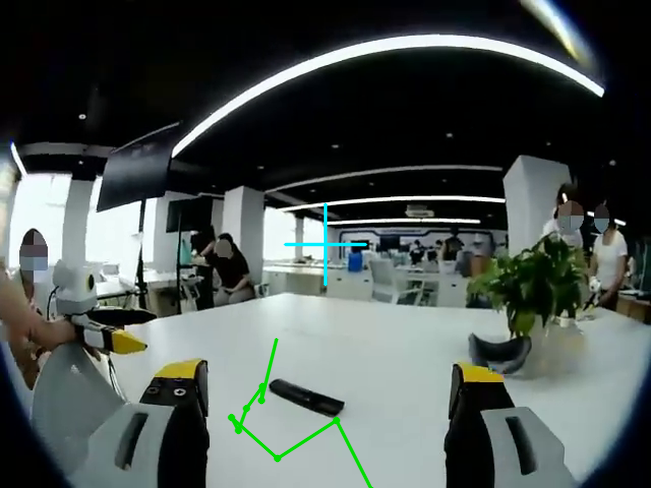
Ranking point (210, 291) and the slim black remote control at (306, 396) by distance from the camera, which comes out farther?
Given point (210, 291) and the slim black remote control at (306, 396), the farther one from the lens is point (210, 291).
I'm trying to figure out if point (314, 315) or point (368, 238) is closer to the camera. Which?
Of point (314, 315) and point (368, 238), nearest the camera position is point (314, 315).
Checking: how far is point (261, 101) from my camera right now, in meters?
The range from the camera to point (261, 101) is 1.72 m.
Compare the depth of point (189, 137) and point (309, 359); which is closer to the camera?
Of point (309, 359) and point (189, 137), the one nearer the lens is point (309, 359).
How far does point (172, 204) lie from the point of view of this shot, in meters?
From the viewpoint of this photo, point (172, 204) is 1.65 m away.
